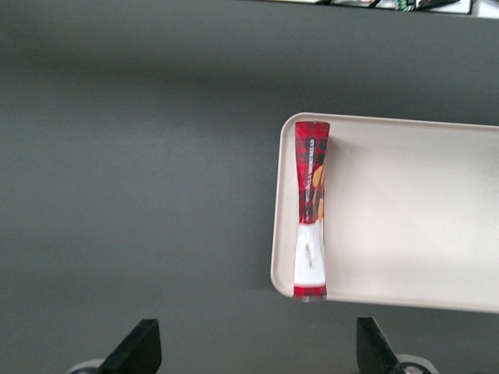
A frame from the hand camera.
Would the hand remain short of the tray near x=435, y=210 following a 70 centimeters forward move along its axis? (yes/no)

no

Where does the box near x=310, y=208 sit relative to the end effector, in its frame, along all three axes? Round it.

right: 5 centimeters; up: 2 centimeters; forward: 23 centimeters

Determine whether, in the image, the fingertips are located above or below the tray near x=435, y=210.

below

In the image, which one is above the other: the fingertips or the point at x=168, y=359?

the fingertips

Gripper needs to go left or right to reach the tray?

right

